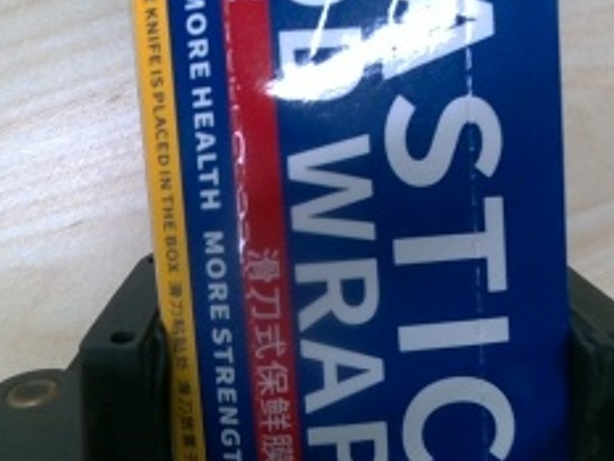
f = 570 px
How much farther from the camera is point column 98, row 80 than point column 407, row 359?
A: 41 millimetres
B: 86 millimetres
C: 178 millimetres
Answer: A: 41 millimetres
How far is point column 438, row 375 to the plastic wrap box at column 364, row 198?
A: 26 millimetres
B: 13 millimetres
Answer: A: 26 millimetres
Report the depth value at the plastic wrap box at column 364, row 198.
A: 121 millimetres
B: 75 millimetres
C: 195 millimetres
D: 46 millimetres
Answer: B: 75 millimetres
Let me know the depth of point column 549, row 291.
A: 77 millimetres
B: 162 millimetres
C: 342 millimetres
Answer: A: 77 millimetres
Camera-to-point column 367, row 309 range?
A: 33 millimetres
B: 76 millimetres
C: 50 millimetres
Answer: B: 76 millimetres
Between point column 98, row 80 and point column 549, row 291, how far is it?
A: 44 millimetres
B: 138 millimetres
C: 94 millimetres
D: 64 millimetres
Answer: C: 94 millimetres
